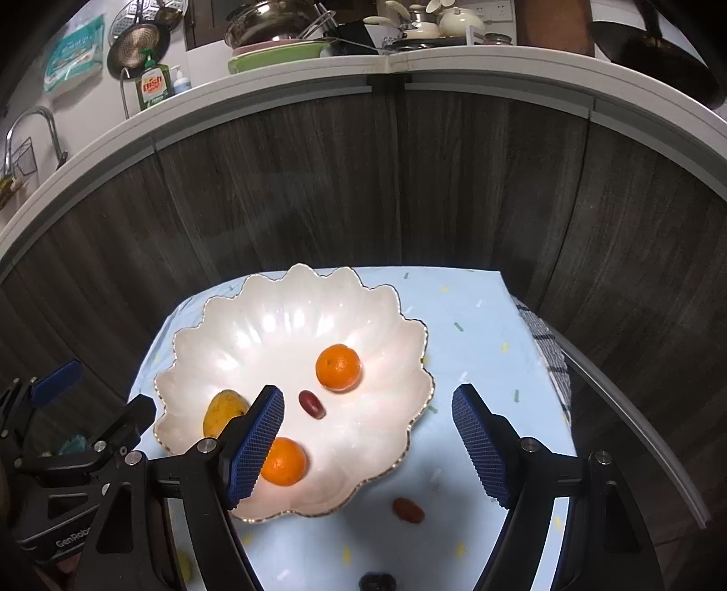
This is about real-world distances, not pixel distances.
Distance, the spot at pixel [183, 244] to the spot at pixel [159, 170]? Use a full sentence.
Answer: The distance of the spot at pixel [183, 244] from the spot at pixel [159, 170] is about 144 millimeters.
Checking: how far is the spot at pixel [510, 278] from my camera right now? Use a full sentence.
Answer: From the lens, the spot at pixel [510, 278] is about 414 millimeters away.
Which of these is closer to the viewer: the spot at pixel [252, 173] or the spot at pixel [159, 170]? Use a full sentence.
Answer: For the spot at pixel [252, 173] versus the spot at pixel [159, 170], closer to the camera is the spot at pixel [159, 170].
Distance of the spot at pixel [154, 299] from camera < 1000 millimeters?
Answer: yes
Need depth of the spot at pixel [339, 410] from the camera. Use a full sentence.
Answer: From where the picture was taken, the spot at pixel [339, 410] is about 268 millimeters away.
